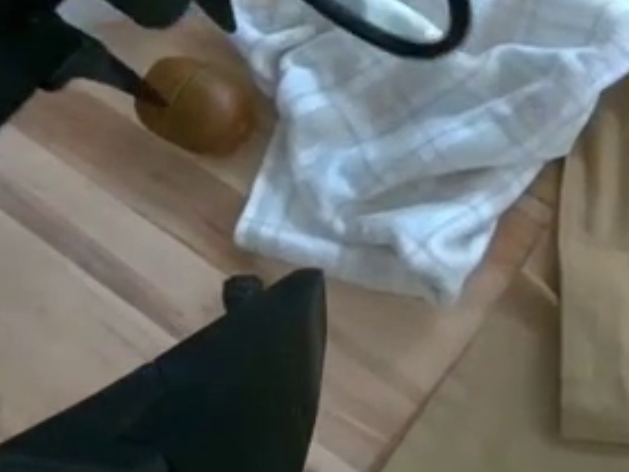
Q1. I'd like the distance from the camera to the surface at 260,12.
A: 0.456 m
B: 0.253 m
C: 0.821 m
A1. A

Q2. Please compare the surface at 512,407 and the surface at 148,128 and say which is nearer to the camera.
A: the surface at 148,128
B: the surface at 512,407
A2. B

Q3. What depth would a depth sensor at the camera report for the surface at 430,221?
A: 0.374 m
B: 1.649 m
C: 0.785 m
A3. A

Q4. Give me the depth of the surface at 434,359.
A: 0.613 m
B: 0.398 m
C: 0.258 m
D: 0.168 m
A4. B

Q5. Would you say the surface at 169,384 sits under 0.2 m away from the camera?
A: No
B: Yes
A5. B

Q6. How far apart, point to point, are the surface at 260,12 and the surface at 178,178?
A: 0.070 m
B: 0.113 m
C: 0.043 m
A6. B

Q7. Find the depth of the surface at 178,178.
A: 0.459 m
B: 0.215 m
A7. A

